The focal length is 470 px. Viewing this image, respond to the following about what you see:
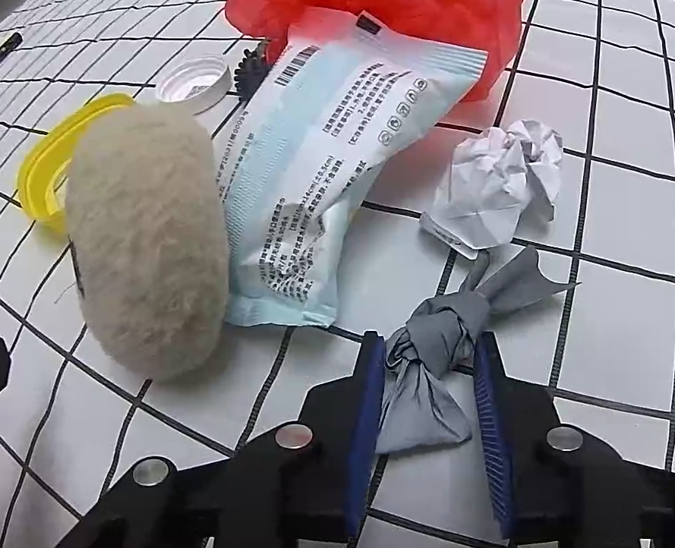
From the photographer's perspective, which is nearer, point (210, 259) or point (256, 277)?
point (210, 259)

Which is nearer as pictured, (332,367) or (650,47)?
(332,367)

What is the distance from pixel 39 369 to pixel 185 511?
0.12 metres

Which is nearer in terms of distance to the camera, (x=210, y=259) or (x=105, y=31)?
(x=210, y=259)

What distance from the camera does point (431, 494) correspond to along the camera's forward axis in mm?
111

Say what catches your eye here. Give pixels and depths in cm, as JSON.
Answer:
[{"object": "crumpled white paper ball", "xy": [501, 181], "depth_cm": 12.6}, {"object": "checked tablecloth", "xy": [653, 218], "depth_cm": 13.7}, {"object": "pale blue printed packet", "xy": [319, 150], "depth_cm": 12.7}, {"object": "knotted grey plastic wrapper", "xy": [430, 374], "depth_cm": 12.0}, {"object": "fluffy beige pouch", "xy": [152, 249], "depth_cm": 9.8}]

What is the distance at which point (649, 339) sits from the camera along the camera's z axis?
117mm

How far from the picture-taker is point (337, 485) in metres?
0.07

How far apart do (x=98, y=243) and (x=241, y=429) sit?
6.6 centimetres

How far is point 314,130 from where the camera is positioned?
0.420ft

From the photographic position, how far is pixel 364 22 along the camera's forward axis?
142 millimetres

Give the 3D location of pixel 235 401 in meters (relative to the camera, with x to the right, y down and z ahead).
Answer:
(-0.031, 0.038, 0.135)

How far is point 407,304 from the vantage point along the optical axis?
0.14 meters

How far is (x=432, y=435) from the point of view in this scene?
114 mm

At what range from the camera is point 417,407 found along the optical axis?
116 millimetres

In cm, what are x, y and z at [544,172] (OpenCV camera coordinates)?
(6.2, -3.1, 12.9)

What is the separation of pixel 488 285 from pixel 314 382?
5.7 cm

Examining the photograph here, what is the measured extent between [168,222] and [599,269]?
12.6 centimetres
